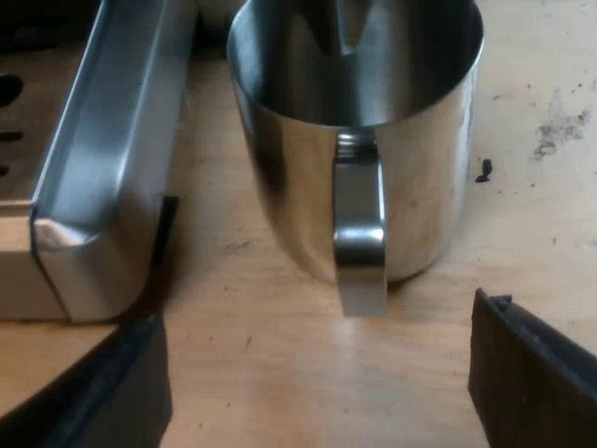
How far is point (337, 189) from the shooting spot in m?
0.143

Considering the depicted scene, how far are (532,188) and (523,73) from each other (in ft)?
0.227

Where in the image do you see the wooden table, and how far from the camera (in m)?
[522, 84], 0.272 m

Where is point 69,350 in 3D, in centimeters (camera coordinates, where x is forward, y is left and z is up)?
(22.2, 9.2, -4.5)

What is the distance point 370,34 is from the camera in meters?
0.202

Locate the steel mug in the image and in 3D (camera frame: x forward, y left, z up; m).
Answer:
[421, 177], at (0.169, -0.034, 0.017)

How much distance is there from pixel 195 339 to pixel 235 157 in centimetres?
9.0

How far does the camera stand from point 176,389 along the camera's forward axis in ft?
0.686

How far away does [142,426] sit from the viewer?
0.096m

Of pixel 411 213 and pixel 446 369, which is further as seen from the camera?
pixel 446 369

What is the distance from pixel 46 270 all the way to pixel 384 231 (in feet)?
0.384

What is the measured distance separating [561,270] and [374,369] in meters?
0.081

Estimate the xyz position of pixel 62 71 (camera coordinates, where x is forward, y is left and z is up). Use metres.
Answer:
(0.221, 0.094, 0.063)

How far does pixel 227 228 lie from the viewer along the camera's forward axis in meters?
0.245

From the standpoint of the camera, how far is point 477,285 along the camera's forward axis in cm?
21.9

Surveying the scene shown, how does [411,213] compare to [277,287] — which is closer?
[411,213]

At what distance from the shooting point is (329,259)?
0.204 metres

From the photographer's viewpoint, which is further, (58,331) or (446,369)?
(58,331)

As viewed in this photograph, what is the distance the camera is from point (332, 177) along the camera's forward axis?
146 mm
